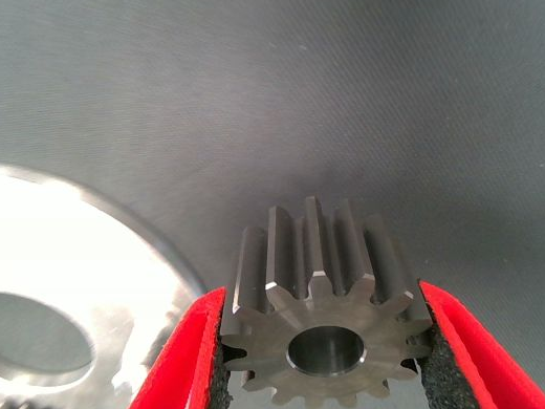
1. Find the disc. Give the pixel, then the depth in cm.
71,244, 12.0 cm
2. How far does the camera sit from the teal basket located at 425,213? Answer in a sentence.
I can't see the teal basket here.
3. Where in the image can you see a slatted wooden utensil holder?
The camera can't see the slatted wooden utensil holder from here.
